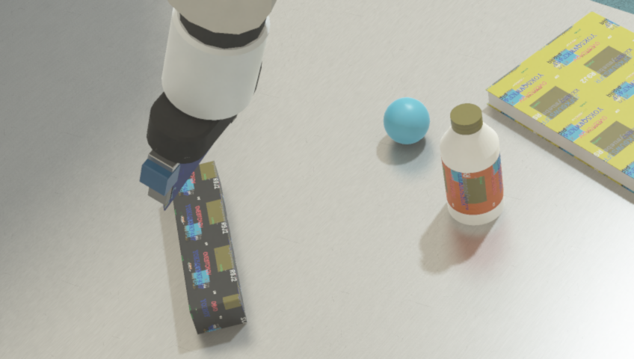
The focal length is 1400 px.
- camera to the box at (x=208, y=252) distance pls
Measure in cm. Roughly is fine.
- Looking through the camera, the box at (x=208, y=252) is about 136 cm away.
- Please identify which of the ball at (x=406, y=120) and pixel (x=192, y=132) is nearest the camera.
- Of the ball at (x=406, y=120) and pixel (x=192, y=132), the camera is closer to pixel (x=192, y=132).
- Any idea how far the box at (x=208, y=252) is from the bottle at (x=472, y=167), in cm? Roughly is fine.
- The estimated distance from the bottle at (x=472, y=167) to the box at (x=208, y=252) is 27 cm.
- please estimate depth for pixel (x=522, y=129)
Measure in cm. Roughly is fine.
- The distance from the camera to pixel (x=522, y=129) is 146 cm.
